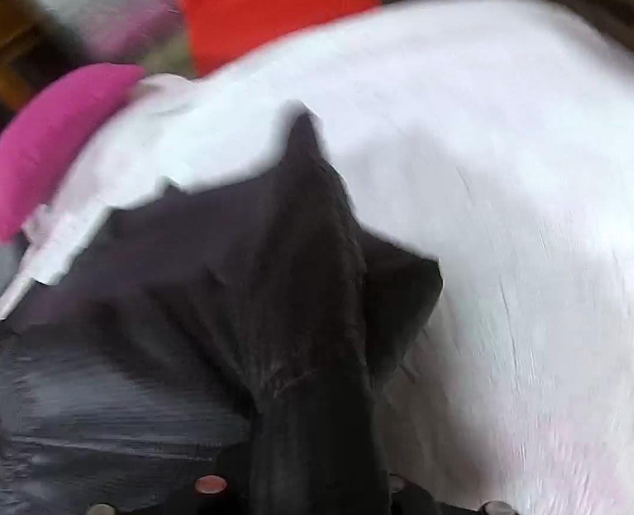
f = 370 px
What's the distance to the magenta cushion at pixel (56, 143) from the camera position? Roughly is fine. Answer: 47 cm
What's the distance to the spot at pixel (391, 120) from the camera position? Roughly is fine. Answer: 28 cm
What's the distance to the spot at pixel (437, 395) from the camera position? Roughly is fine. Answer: 15 cm
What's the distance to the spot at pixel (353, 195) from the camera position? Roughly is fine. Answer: 24 cm
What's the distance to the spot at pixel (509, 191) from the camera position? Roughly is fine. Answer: 20 cm
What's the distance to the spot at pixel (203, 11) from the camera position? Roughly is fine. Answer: 62 cm
